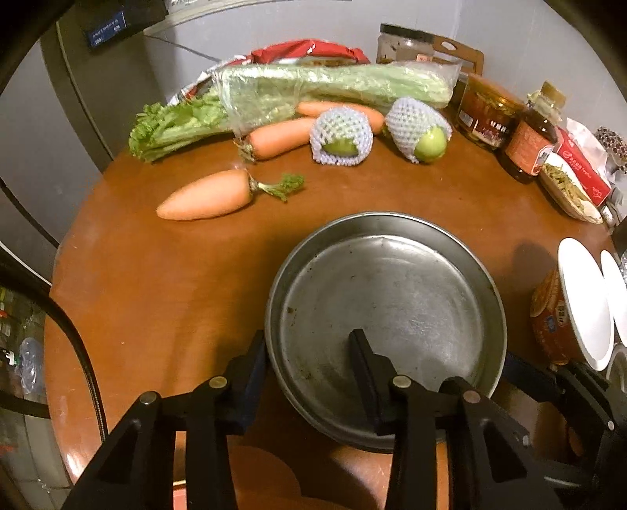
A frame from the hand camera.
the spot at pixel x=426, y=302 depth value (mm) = 136
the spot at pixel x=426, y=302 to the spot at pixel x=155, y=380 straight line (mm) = 182
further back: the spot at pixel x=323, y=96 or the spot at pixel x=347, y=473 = spot at pixel x=323, y=96
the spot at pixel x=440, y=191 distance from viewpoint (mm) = 193
